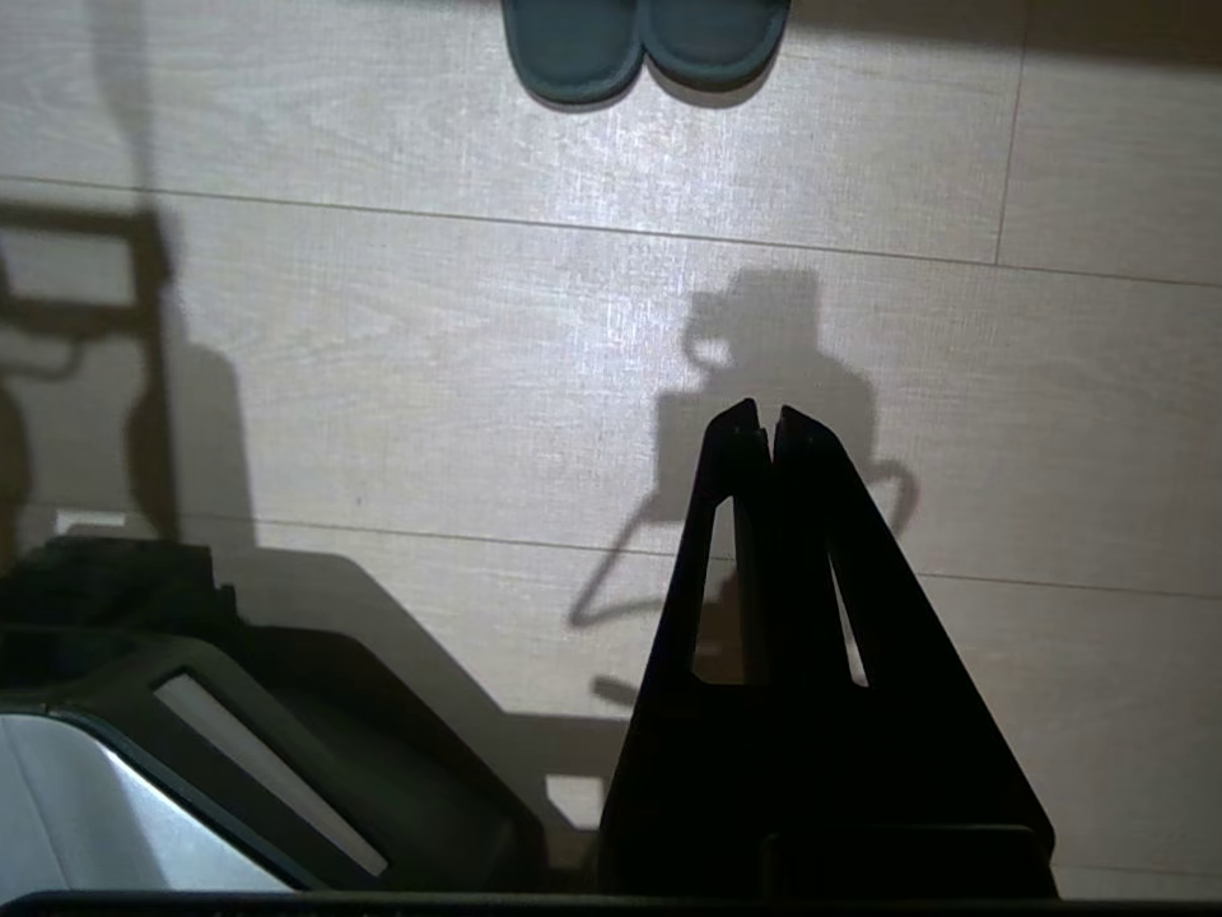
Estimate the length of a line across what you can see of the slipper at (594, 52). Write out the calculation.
Real span ~ 7.7 cm
Opposite edges: (509, 52), (643, 52)
Apparent span = 643 - 509 = 134 px
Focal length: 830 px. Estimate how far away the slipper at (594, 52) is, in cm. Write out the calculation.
Depth = focal length * real span / apparent span = 830 * 7.7 / 134 = 47.7 cm
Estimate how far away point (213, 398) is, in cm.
50.6
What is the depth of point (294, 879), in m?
0.305
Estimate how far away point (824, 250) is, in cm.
49.9
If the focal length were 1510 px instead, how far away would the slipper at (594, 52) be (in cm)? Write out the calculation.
Depth = focal length * real span / apparent span = 1510 * 7.7 / 134 = 86.8 cm
